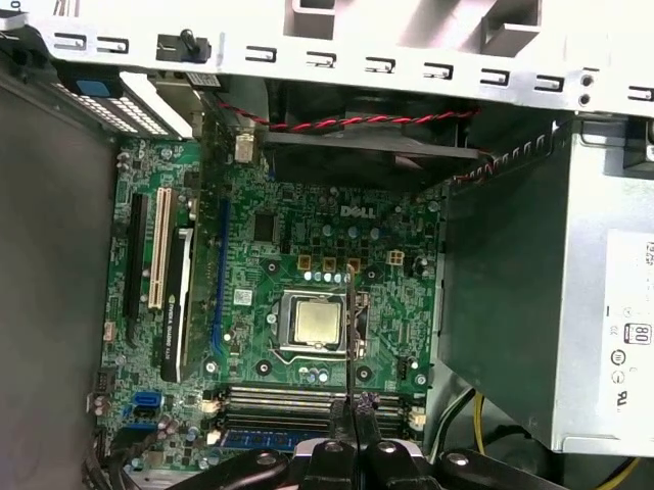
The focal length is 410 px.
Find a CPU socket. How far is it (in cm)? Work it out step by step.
Pixel: (312, 327)
Edges: (312, 291), (312, 352)
Size in pixels = 352 - 291 = 61 px
True size ≈ 4.5 cm
Depth = focal length · true size / size in pixels = 410 · 4.5 / 61 = 30.2 cm
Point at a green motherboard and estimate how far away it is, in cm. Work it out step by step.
Pixel: (276, 250)
Edges: (108, 288), (433, 324)
Size in pixels = √((433 - 108)² + (324 - 288)²) = 327 px
True size ≈ 24.3 cm
Depth = focal length · true size / size in pixels = 410 · 24.3 / 327 = 30.5 cm
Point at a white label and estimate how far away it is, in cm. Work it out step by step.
Pixel: (627, 349)
Edges: (626, 232), (626, 435)
Size in pixels = 435 - 232 = 203 px
True size ≈ 8.5 cm
Depth = focal length · true size / size in pixels = 410 · 8.5 / 203 = 17.2 cm
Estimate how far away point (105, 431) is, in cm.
29.1
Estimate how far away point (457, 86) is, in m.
0.151
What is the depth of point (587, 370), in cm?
16.7
